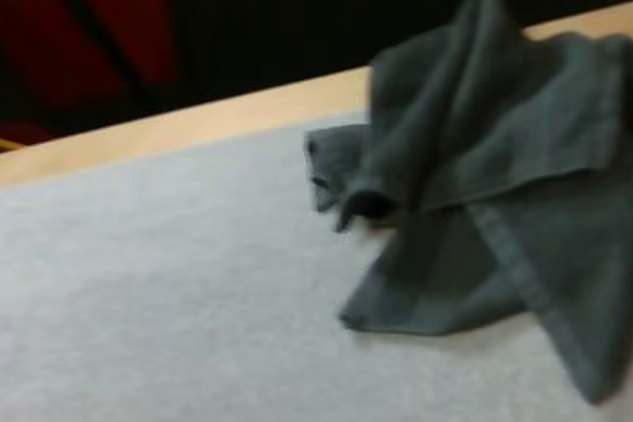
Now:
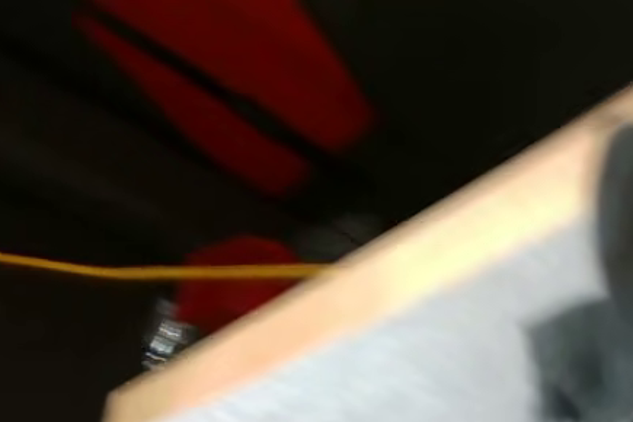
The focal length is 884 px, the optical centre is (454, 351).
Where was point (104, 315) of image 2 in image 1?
out of view
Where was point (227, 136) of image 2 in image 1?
[38, 37]
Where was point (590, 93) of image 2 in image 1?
hidden
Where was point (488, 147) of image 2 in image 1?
hidden
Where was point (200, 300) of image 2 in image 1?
out of view
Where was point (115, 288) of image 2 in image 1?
out of view
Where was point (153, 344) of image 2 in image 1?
out of view
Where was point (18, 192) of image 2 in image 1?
out of view
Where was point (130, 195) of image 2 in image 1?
out of view
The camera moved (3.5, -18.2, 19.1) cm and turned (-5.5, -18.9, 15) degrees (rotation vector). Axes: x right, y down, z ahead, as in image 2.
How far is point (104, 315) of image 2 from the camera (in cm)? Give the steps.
Same point in image 1: out of view, so can't triangulate
Depth by eye ≈ 118.2 cm
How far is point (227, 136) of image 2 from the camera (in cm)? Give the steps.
Same point in image 1: (38, 37)
Lens distortion: small
With the camera's turn undone = (38, 37) rotated by (5.5, 18.9, -15) degrees = (276, 52)
Parallax in y = 52 - 136 = -84 px
Pixels from centre = 52 - 351 = -299 px
Depth = (focal length × move down - pixels from centre × move ahead) / parallax = (884 × (-18.2) - (-299) × 19.1) / (-84) = (-16088.8 - (-5710.9)) / (-84) = -10377.9 / (-84) = 123.5 cm
